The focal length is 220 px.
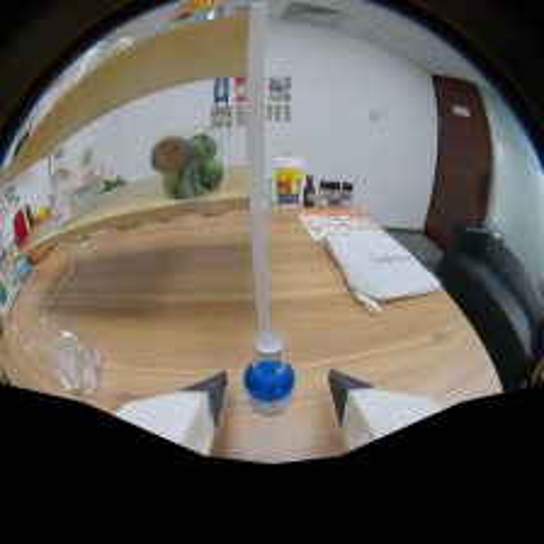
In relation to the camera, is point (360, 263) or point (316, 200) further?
point (316, 200)

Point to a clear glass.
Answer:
(76,360)

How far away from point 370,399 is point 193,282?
300 mm

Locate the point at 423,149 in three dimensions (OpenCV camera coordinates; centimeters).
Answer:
(182.3, -149.5, 168.6)

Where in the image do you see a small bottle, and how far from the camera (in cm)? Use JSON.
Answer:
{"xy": [268, 380], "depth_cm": 13.5}

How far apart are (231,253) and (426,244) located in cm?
269.6

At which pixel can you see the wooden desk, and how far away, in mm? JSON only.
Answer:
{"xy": [183, 292], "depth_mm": 302}

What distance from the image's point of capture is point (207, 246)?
0.420 m

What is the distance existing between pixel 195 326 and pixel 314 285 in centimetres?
18.2

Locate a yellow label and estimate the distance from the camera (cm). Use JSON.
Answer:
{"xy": [287, 183], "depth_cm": 55.9}

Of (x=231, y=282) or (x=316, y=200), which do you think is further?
(x=316, y=200)

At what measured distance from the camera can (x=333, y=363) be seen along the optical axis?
21.0 cm

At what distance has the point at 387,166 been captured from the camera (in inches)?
72.12

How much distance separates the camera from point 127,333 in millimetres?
229

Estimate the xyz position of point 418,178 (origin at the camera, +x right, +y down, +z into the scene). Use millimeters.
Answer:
(1789, -1160, 1919)

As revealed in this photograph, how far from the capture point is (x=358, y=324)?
0.254 metres

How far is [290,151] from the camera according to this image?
1708 millimetres

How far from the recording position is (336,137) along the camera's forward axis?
164.2 cm

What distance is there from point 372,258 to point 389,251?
65mm

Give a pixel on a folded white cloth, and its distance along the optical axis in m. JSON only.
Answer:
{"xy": [382, 270], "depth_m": 0.317}

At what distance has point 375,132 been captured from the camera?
1601 millimetres
